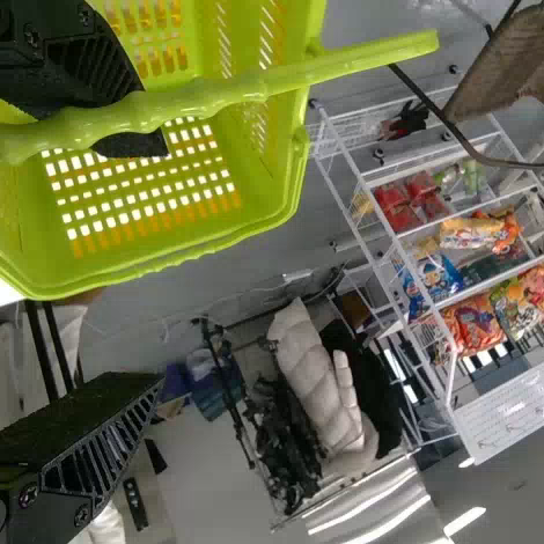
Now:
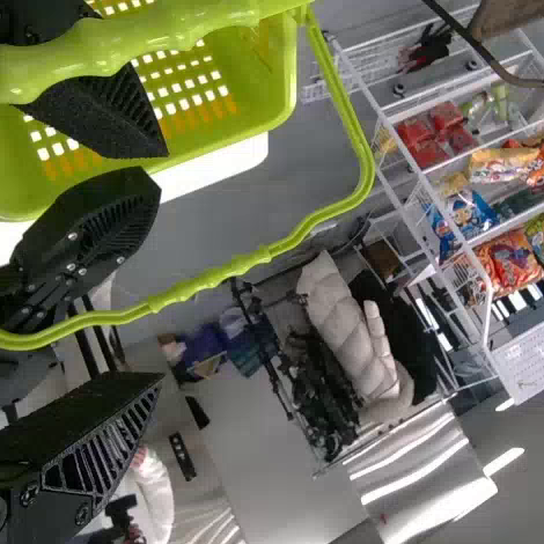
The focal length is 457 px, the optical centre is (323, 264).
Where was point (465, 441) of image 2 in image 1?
[427, 498]
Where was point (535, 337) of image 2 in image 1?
[497, 397]
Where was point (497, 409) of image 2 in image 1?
[460, 465]
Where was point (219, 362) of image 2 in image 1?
[182, 404]
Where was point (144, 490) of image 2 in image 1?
[95, 540]
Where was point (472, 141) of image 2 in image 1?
[444, 209]
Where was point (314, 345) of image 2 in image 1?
[281, 392]
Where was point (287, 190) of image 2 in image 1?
[266, 238]
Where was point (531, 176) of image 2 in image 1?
[497, 245]
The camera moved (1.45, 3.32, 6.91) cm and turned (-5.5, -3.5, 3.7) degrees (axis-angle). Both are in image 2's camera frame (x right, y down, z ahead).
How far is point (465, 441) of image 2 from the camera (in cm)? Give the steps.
Same point in image 1: (427, 498)
Lens distortion: small
With the camera's turn undone = (427, 498) rotated by (5.5, 3.5, -3.7) degrees = (465, 441)
Shift in x = 465 - 465 = 0 px, too small to triangulate
Estimated depth ≈ 368.0 cm
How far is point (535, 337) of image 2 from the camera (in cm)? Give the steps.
Same point in image 1: (497, 397)
Lens distortion: small
With the camera's turn undone = (497, 397) rotated by (5.5, 3.5, -3.7) degrees = (532, 341)
Shift in y = 341 - 337 = 4 px, too small to triangulate
Estimated depth ≈ 159.9 cm
